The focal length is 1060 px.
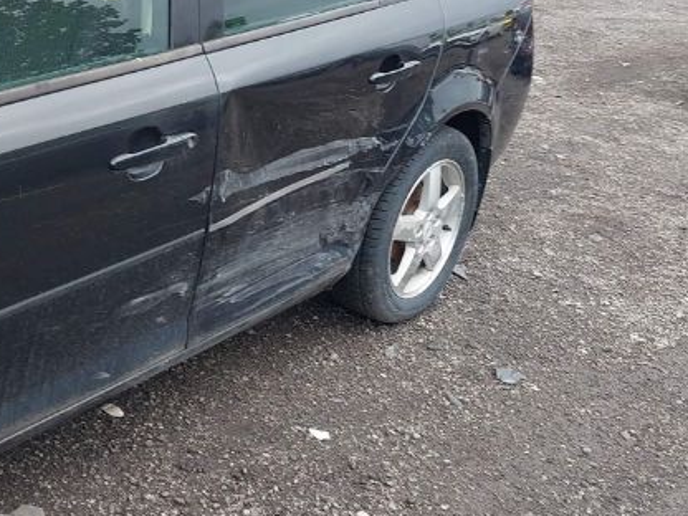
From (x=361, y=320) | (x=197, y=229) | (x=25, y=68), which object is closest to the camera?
(x=25, y=68)

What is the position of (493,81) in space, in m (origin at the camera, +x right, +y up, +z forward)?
(0.57, 0.67, 4.09)

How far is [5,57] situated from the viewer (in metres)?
2.25

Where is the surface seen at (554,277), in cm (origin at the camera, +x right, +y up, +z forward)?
(95, -9, 486)

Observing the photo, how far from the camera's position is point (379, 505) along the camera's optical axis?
311 cm

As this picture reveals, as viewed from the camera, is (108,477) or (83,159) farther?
(108,477)

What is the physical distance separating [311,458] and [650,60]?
751 centimetres

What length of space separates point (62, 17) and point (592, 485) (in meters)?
2.15

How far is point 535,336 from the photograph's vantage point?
4274 millimetres

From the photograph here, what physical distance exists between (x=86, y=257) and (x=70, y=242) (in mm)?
75

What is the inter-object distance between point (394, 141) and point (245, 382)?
96cm

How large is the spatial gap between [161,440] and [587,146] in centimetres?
448

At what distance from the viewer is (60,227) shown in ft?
7.77

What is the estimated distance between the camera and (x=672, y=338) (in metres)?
4.43

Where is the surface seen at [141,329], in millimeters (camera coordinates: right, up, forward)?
(-533, -189, 2772)

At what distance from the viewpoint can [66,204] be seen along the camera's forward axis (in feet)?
7.75

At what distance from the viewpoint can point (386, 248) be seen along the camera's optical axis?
380 cm

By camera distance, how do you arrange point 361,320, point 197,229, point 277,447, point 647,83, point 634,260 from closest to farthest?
point 197,229 < point 277,447 < point 361,320 < point 634,260 < point 647,83

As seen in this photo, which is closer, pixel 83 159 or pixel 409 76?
pixel 83 159

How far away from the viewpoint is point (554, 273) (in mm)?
4892

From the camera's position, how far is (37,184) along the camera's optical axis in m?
2.27

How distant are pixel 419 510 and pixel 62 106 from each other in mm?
1578

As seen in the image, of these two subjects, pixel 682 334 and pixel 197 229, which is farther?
pixel 682 334
